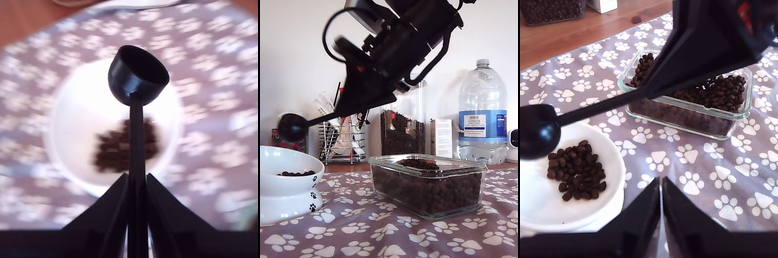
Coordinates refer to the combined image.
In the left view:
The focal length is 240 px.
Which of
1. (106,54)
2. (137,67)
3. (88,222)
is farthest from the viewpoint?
(106,54)

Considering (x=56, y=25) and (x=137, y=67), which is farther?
(x=56, y=25)

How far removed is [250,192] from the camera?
0.806 feet

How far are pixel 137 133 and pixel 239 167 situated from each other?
6.47 inches

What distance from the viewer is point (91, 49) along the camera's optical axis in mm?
396

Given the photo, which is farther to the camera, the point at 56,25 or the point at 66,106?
the point at 56,25

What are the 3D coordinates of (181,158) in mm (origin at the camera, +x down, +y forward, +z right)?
(34, 277, 61)

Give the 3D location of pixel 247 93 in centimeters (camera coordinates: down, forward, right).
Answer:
(-4.4, 30.5, 14.9)

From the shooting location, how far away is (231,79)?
318 mm

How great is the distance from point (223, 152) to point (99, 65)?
0.166m

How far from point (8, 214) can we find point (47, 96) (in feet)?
0.546

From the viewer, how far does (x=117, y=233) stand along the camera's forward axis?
9.7cm

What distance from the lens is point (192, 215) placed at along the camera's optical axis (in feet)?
0.286

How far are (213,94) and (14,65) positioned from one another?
317 millimetres

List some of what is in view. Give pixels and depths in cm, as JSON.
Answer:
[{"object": "spoon", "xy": [137, 76], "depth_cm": 16.8}]

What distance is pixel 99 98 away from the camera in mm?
269

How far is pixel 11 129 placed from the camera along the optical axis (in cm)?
33.6

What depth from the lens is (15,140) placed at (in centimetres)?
32.5
